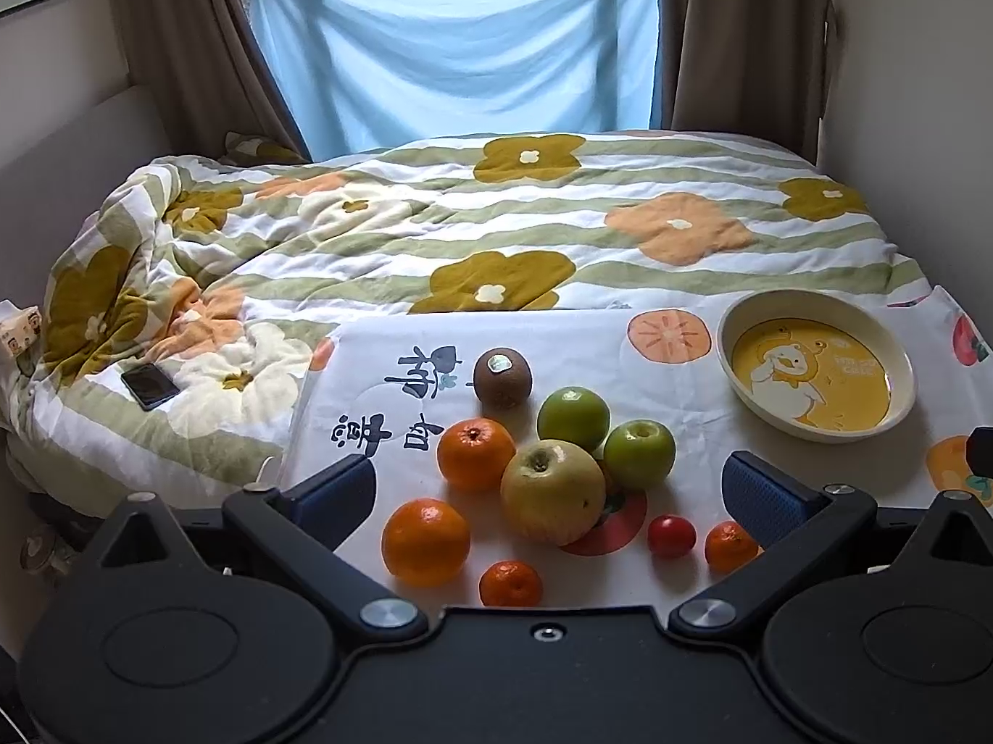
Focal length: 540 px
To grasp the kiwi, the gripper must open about 2 in.
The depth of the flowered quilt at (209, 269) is 39 in.
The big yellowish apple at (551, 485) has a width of 3 in.
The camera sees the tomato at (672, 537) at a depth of 13 in.
